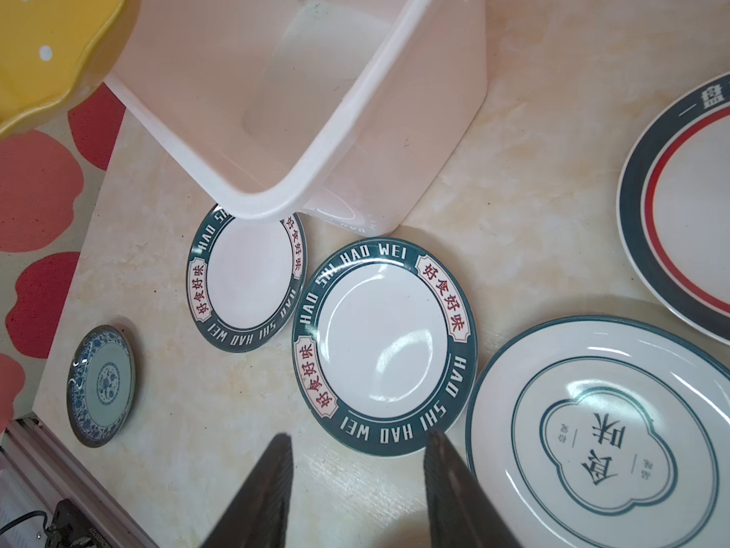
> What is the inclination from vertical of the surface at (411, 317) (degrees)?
89 degrees
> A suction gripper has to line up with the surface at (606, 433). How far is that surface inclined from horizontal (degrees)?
1 degree
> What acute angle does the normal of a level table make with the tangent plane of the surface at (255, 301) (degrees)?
89 degrees
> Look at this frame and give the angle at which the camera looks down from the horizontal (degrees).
65 degrees
